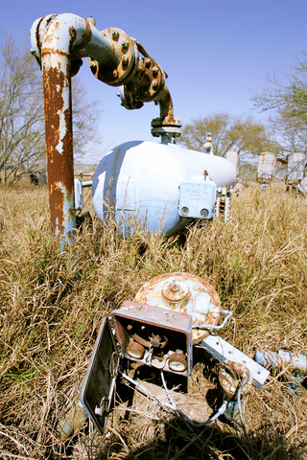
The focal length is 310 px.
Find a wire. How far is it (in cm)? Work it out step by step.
Pixel: (185, 416)
Opposite edges: (164, 388), (216, 419)
Size in the image = sqrt((216 - 164)^2 + (419 - 388)^2) = 61 px
Physical size: about 28.8 cm
Distance = focal length * physical size / size in the image = 310 * 28.8 / 61 = 146.4 cm
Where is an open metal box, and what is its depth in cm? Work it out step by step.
Pixel: (135, 346)
Opposite edges: (80, 398), (180, 312)
Size in the image = sqrt((180 - 80)^2 + (398 - 312)^2) = 132 px
Physical size: about 64.7 cm
Distance = focal length * physical size / size in the image = 310 * 64.7 / 132 = 151.9 cm
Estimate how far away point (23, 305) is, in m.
1.726
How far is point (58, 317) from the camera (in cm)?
181.6
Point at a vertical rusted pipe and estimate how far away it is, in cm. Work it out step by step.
Pixel: (59, 142)
Opposite edges: (55, 54), (62, 245)
Size in the image = sqrt((62 - 55)^2 + (245 - 54)^2) = 191 px
Physical size: about 120.7 cm
Distance = focal length * physical size / size in the image = 310 * 120.7 / 191 = 195.9 cm
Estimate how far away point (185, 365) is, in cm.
148.1
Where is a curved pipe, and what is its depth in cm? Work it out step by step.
Pixel: (58, 73)
Opposite edges: (61, 245), (94, 21)
Size in the image = sqrt((94 - 61)^2 + (245 - 21)^2) = 226 px
Physical size: about 146.2 cm
Distance = focal length * physical size / size in the image = 310 * 146.2 / 226 = 200.5 cm
